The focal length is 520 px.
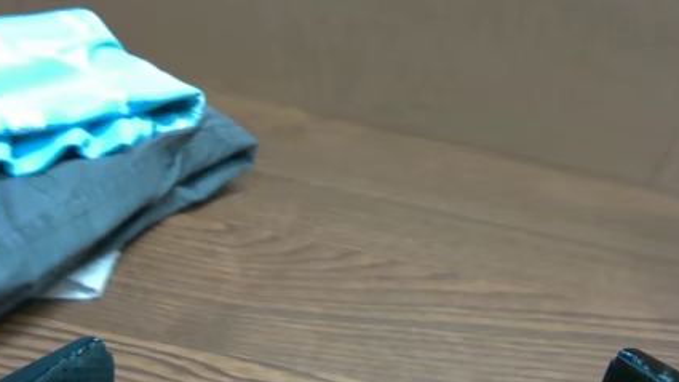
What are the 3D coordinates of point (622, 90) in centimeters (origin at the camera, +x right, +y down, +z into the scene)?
(31.9, -11.3, 56.6)

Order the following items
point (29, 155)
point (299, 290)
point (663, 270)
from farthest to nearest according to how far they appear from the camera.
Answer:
1. point (663, 270)
2. point (299, 290)
3. point (29, 155)

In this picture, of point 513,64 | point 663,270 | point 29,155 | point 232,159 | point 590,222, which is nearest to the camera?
point 29,155

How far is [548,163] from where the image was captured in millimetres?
624

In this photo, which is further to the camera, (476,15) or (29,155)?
(476,15)

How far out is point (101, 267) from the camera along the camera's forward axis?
1.077 ft

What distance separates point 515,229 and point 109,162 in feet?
1.145

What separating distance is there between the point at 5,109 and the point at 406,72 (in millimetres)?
399

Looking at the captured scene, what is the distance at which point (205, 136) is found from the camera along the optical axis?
0.386 meters

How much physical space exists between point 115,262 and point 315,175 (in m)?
0.203

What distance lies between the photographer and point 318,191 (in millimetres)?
470

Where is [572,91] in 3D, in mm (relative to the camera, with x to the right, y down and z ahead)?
(264, -112, 573)

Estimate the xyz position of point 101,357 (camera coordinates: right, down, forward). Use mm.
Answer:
(-42, 30, 95)

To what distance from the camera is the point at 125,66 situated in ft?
1.279

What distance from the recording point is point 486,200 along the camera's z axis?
20.32 inches

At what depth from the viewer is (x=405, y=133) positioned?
0.616m

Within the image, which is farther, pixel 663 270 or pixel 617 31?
pixel 617 31

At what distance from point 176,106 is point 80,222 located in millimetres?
113

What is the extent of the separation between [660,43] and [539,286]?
12.68 inches

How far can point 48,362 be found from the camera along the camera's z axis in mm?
82

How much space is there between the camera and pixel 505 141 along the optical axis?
24.20 inches

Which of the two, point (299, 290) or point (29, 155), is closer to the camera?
point (29, 155)

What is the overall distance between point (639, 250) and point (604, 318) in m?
0.139
